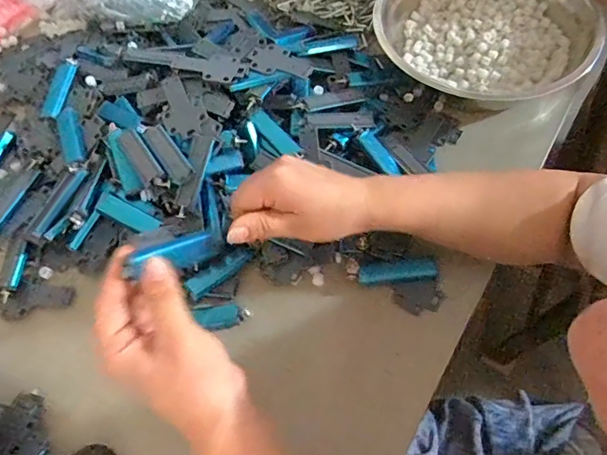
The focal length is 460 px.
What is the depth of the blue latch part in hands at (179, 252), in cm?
34.0
